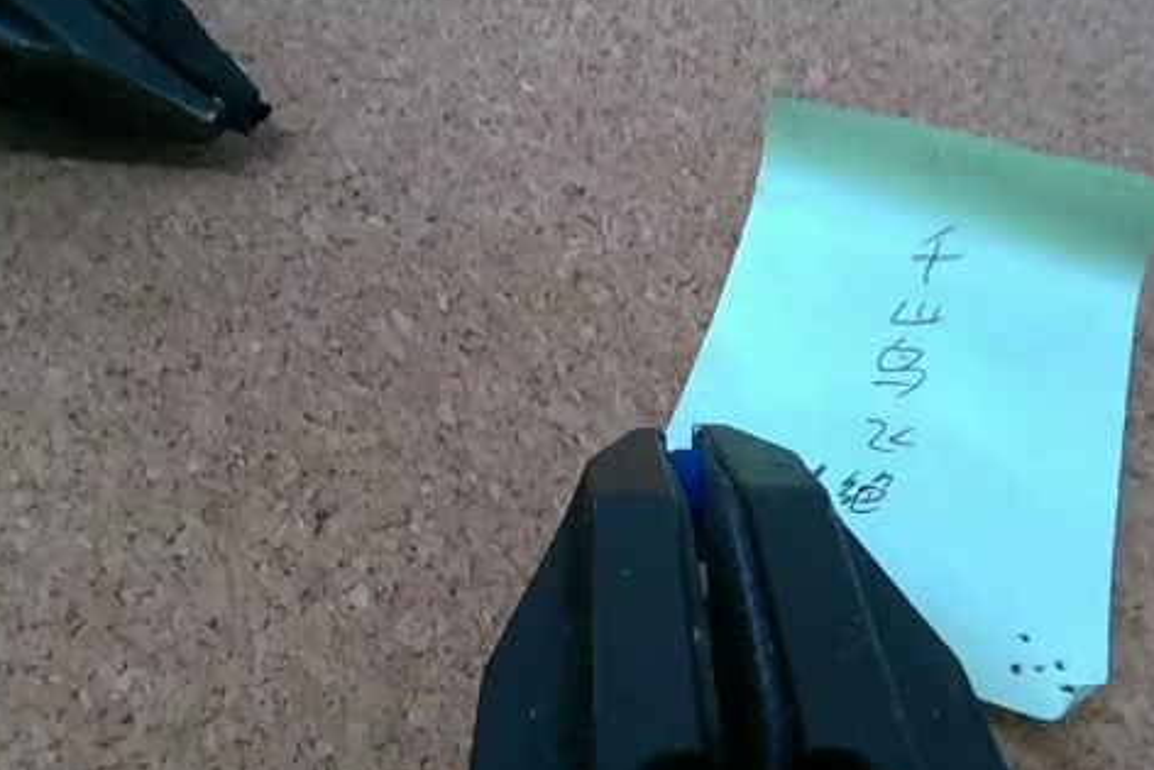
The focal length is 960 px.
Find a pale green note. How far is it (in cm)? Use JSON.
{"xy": [925, 321], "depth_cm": 13.7}
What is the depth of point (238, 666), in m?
0.108
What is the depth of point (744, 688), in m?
0.068
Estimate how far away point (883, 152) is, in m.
0.150
